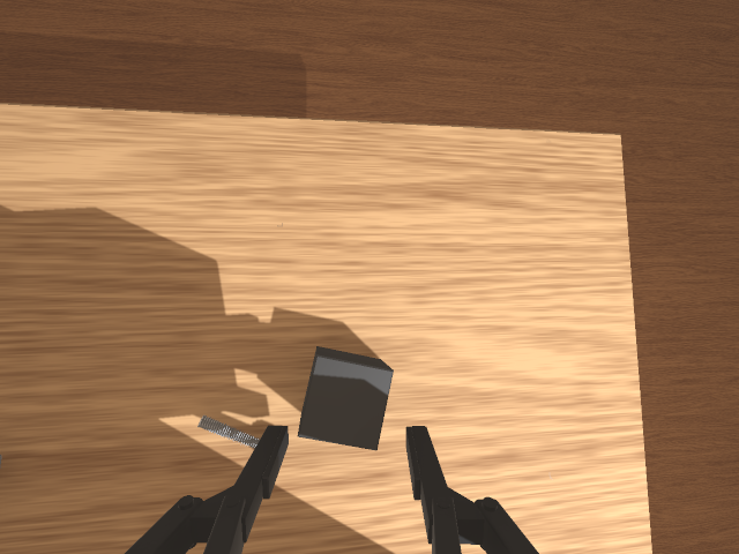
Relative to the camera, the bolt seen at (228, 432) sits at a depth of 16.9 cm.
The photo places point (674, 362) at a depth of 106.0 cm.
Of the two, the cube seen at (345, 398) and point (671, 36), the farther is point (671, 36).
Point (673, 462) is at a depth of 103.5 cm.
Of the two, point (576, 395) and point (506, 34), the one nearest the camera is point (576, 395).
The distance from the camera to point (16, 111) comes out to 17.6 cm.
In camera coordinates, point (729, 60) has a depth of 117.3 cm.
